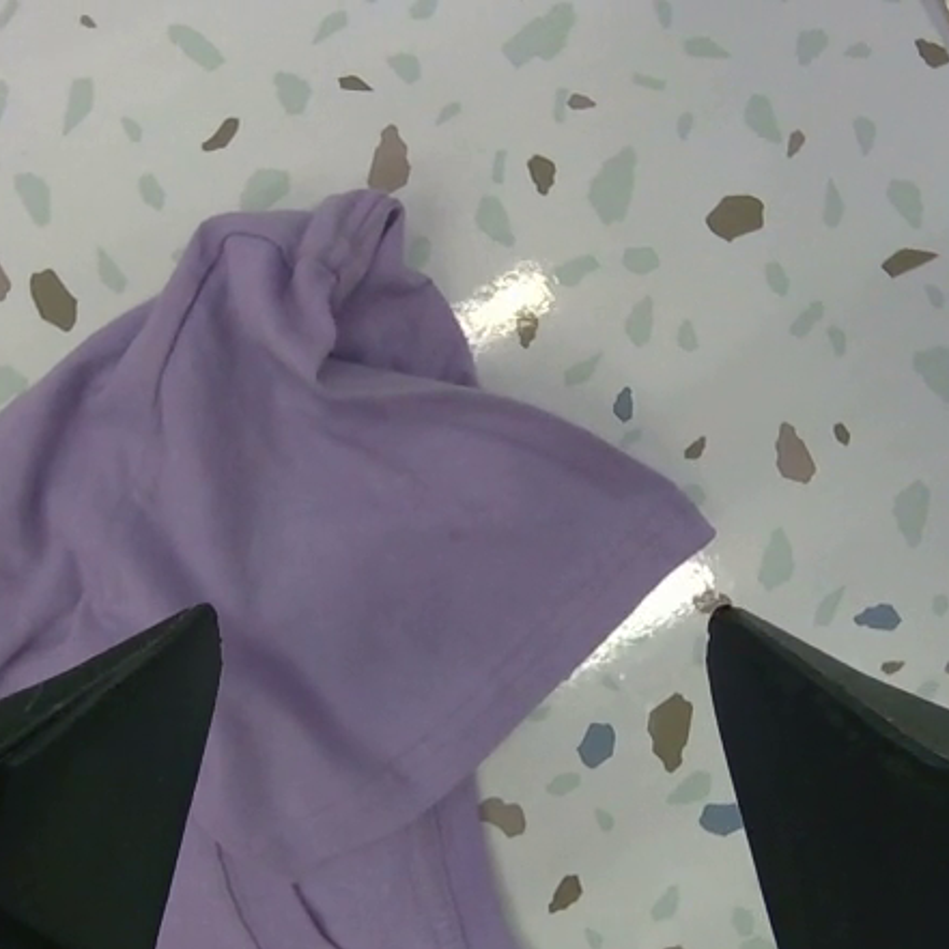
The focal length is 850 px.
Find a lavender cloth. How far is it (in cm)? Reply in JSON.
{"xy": [276, 446], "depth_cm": 27.3}
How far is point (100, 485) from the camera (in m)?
0.272
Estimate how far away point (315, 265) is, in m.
0.230
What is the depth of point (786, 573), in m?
0.283
